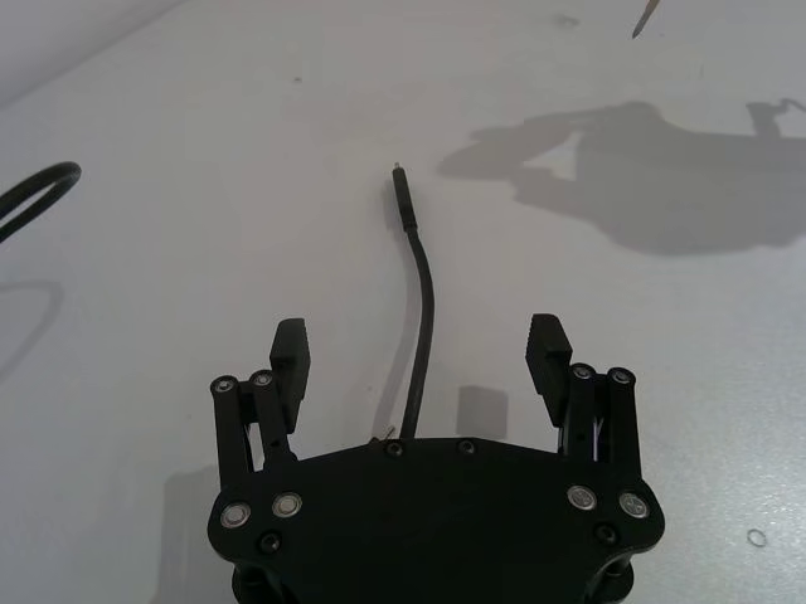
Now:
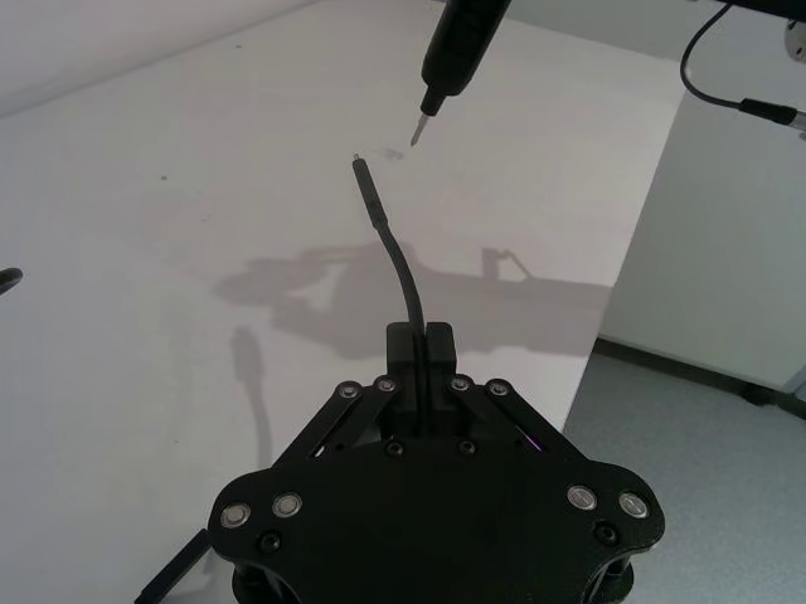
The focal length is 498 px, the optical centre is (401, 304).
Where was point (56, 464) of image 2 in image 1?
hidden
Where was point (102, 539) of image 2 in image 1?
hidden
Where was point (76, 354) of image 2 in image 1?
[224, 290]
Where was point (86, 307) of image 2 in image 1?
[225, 238]
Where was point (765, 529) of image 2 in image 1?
out of view
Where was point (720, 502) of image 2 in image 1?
out of view
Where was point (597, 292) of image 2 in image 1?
out of view
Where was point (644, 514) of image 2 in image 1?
on the gripper
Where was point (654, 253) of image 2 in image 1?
out of view
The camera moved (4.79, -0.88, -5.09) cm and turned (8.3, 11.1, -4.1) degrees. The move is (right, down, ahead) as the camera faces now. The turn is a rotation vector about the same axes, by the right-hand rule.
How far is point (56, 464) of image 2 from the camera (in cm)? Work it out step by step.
Match in image 1: hidden, so can't triangulate
Depth ≈ 24.0 cm
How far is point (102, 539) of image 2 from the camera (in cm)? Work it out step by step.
Match in image 1: hidden, so can't triangulate
Depth ≈ 21.9 cm
